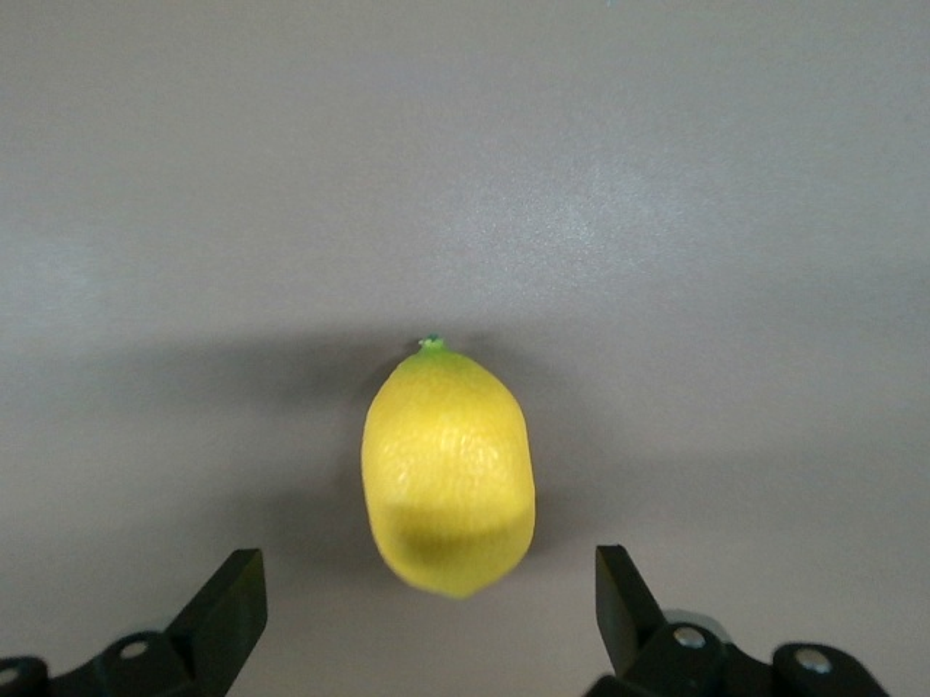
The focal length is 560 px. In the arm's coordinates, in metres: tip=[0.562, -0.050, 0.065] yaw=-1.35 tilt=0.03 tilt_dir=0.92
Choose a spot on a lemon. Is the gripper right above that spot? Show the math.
Lemon: pixel (446, 472)
Spot straight below the gripper: (433, 544)
Offset right in the picture ≈ 0.004 m
Offset up in the picture ≈ 0.023 m
Picture right, in the arm's axes = (cos(yaw), sin(yaw)) = (cos(-1.35), sin(-1.35)) = (0.219, -0.976)
Picture up, in the arm's axes = (-sin(yaw), cos(yaw)) = (0.976, 0.219)
Move = offset right × picture right + offset up × picture up = 0.004 × (0.219, -0.976) + 0.023 × (0.976, 0.219) = (0.023, 0.001) m
New position = tip + move = (0.562, -0.050) + (0.023, 0.001) = (0.585, -0.049) m
Distance to move = √(0.023² + 0.001²) = 0.023 m
Lined up (within 0.02 m)? 0.023 ≥ 0.02, so no
